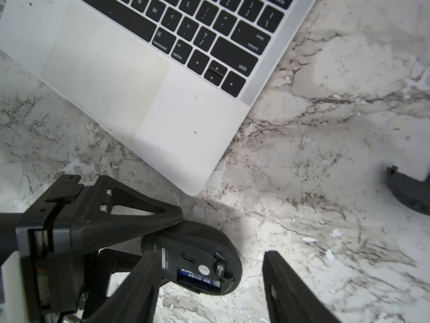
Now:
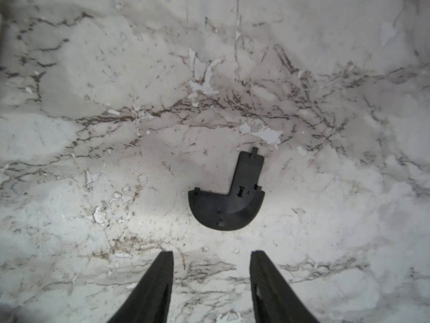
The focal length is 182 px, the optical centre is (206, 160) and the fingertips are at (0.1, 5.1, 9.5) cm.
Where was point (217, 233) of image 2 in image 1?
[402, 219]
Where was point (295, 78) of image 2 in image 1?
out of view
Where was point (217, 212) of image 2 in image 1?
[412, 195]
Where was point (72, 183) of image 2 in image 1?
[292, 141]
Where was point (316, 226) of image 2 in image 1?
out of view
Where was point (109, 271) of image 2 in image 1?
[294, 218]
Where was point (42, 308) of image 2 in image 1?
[239, 228]
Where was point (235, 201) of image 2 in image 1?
out of view
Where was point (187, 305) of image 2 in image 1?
[351, 282]
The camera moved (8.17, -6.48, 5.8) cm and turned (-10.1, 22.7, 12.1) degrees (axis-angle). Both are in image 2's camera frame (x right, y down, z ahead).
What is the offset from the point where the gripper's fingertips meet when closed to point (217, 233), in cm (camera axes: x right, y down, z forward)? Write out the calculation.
In image 1: (402, 219)
Lens distortion: small
Without the rotation = (402, 219) rotated by (10.1, -22.7, -12.1) degrees = (289, 150)
Shift in y = 150 - 233 = -83 px
Pixels from centre = 150 - 160 = -10 px
Depth = (focal length × move down - pixels from centre × move ahead) / shift = (182 × (-6.48) - (-10) × 5.8) / (-83) = (-1179.36 - (-58)) / (-83) = -1121.36 / (-83) = 13.5 cm
Right of the camera ≈ 0.8 cm
Down from the camera ≈ 5.1 cm
From the fingertips = (right, down, depth) - fingertips = (0.8, 5.1, 13.5) - (0.1, 5.1, 9.5) = (0.7, 0.0, 4.0) cm
Is that point where the fingertips would close? no
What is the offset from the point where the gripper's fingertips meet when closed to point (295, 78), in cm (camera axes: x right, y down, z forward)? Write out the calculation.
In image 1: out of view, so can't triangulate
Depth ≈ 12.1 cm
Right of the camera ≈ 5.9 cm
Down from the camera ≈ -5.1 cm
From the fingertips = (right, down, depth) - fingertips = (5.9, -5.1, 12.1) - (0.1, 5.1, 9.5) = (5.8, -10.2, 2.6) cm
Is that point where the fingertips would close? no
